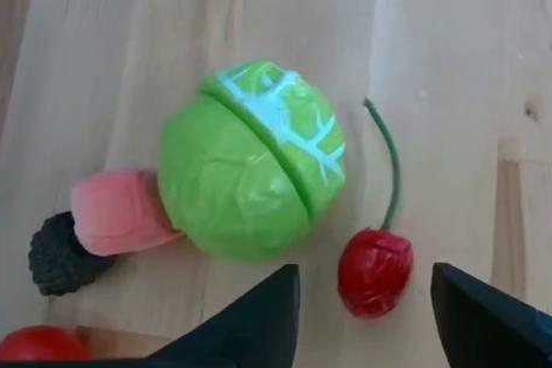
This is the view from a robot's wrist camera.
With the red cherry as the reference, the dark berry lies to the left in the picture.
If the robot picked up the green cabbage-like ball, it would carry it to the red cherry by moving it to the right in the frame.
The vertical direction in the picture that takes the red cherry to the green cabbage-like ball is up.
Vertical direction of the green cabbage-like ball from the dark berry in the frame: up
